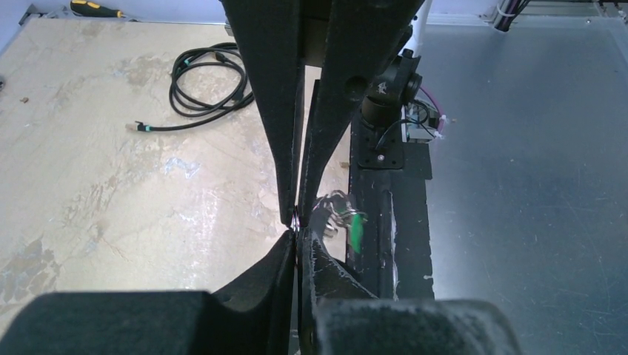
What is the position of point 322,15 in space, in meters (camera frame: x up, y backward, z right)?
(0.044, -0.084, 0.001)

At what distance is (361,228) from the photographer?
1.462ft

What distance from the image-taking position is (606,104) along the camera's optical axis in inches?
21.28

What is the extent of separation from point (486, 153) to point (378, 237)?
0.228 metres

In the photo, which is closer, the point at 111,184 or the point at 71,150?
the point at 111,184

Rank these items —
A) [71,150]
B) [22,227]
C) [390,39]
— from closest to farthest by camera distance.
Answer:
[390,39]
[22,227]
[71,150]

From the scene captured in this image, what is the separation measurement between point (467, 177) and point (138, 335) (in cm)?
50.8

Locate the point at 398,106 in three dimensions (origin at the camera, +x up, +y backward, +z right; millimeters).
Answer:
(101, -438, 110)

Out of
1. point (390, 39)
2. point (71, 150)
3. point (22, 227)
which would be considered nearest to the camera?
point (390, 39)

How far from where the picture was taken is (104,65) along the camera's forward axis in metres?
0.613

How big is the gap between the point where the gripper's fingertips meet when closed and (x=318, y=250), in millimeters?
30

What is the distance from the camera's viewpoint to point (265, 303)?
0.227 ft

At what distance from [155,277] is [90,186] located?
193 mm

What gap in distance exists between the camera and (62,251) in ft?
1.435

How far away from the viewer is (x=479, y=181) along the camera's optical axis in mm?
474

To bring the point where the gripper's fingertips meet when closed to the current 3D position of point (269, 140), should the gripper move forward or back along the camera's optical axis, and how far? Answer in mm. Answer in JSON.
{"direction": "back", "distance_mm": 29}

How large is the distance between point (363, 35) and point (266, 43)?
0.027m

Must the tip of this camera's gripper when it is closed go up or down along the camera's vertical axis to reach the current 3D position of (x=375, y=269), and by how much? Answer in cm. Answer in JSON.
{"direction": "down", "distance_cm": 9.3}

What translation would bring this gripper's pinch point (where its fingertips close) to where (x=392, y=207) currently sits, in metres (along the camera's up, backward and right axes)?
(-0.015, -0.307, 0.113)

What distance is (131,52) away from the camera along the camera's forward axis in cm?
62.9

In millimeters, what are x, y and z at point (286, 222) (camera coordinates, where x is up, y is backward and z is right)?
(-20, -148, -15)

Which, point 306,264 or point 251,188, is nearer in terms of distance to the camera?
point 306,264

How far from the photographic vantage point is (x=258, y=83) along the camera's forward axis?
101 mm

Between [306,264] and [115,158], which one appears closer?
[306,264]

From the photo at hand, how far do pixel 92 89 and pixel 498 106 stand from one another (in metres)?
0.733

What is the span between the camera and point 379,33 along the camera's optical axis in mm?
83

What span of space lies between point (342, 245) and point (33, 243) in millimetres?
434
